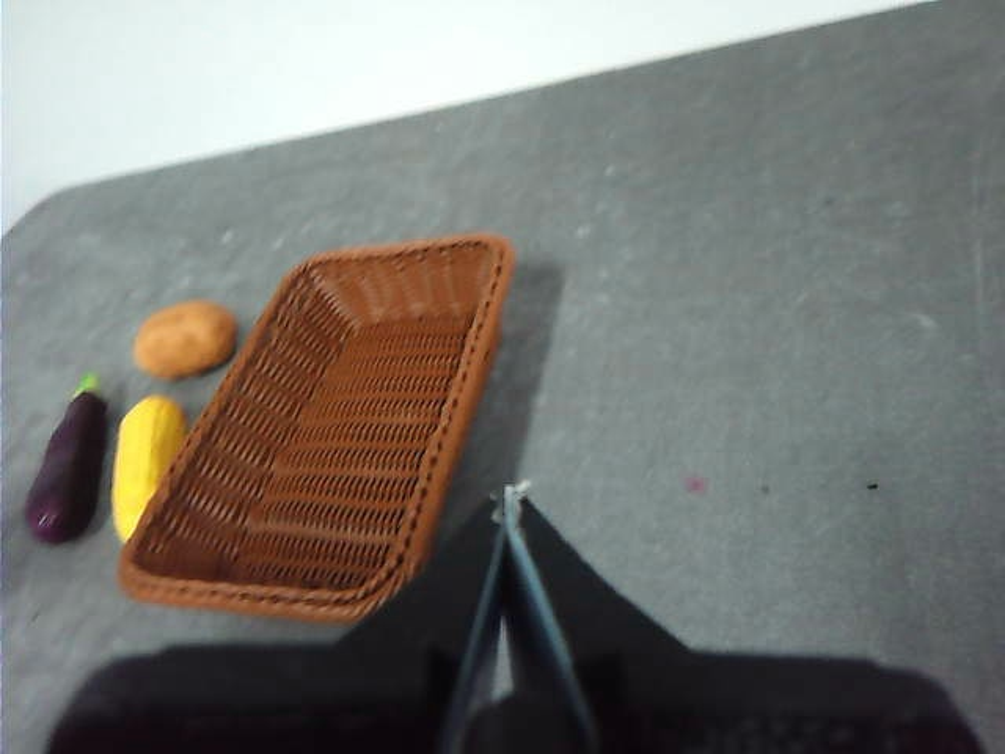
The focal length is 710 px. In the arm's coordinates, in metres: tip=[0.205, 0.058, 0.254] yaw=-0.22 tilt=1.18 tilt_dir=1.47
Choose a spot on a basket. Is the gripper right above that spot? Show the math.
Basket: at (338, 423)
Where the gripper would land: below the picture
Offset right in the picture ≈ -0.195 m
Offset up in the picture ≈ 0.260 m
Picture right, in the arm's axes = (cos(yaw), sin(yaw)) = (cos(-0.22), sin(-0.22)) = (0.976, -0.218)
Picture up, in the arm's axes = (-sin(yaw), cos(yaw)) = (0.218, 0.976)
Move = offset right · picture right + offset up · picture up = -0.195 · (0.976, -0.218) + 0.260 · (0.218, 0.976) = (-0.134, 0.296) m
New position = tip + move = (0.205, 0.058) + (-0.134, 0.296) = (0.071, 0.354) m
Length of the move = √((-0.134)² + 0.296²) = 0.325 m
Lined up (within 0.02 m)? 0.325 ≥ 0.02, so no
